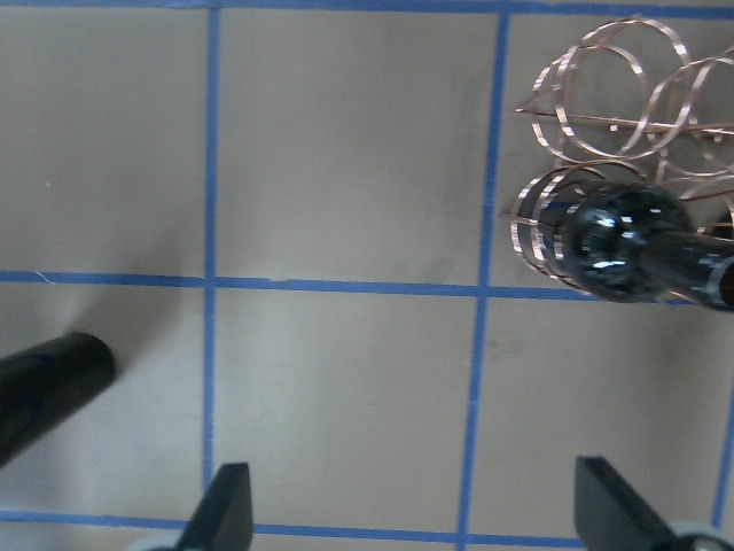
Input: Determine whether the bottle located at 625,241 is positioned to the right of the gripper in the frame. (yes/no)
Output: Yes.
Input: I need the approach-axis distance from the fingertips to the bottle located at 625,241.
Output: 13.3 cm.
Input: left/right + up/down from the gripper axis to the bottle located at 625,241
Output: 12.4 cm to the right; 6.4 cm up.
